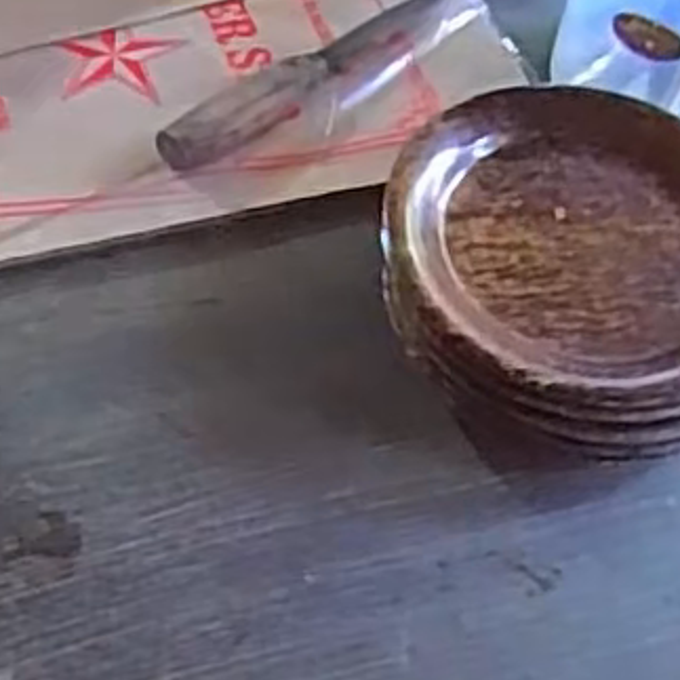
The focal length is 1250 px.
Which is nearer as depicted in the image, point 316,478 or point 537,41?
point 316,478

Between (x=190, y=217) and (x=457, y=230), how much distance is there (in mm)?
143

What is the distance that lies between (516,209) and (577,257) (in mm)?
39

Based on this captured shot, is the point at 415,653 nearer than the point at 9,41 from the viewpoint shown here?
Yes

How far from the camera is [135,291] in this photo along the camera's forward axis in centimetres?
63.2

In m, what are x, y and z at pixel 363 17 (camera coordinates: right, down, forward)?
(0.014, -0.197, 0.765)

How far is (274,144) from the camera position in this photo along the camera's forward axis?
67.8 cm

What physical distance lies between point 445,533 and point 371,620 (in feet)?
0.179

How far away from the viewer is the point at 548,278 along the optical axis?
1.972ft

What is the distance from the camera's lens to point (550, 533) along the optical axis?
57.4cm

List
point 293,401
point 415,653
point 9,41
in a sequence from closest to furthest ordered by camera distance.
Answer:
point 415,653 → point 293,401 → point 9,41

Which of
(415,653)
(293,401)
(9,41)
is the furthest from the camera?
(9,41)

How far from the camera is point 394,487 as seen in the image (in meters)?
0.580

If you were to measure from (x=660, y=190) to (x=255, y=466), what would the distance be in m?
0.245

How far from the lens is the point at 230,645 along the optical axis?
0.530 meters

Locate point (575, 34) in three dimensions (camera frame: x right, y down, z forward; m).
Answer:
(0.140, -0.182, 0.750)

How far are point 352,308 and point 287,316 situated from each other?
33 mm

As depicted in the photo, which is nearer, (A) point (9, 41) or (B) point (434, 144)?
(B) point (434, 144)

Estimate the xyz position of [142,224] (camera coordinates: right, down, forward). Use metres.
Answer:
(-0.103, -0.060, 0.650)

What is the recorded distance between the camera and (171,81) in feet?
2.351

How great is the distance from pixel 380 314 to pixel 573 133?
137mm

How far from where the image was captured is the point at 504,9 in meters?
0.779

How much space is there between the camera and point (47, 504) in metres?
0.557
